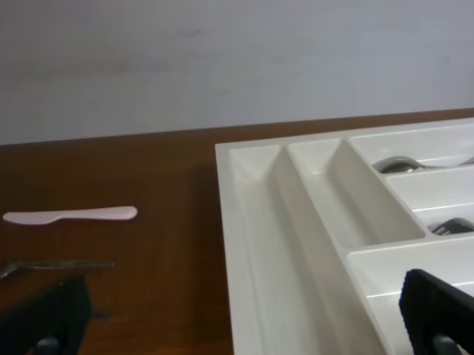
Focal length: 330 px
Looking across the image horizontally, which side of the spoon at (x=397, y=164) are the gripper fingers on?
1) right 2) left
2
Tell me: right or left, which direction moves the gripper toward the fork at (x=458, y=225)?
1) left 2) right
2
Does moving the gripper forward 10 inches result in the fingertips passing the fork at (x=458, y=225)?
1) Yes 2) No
1
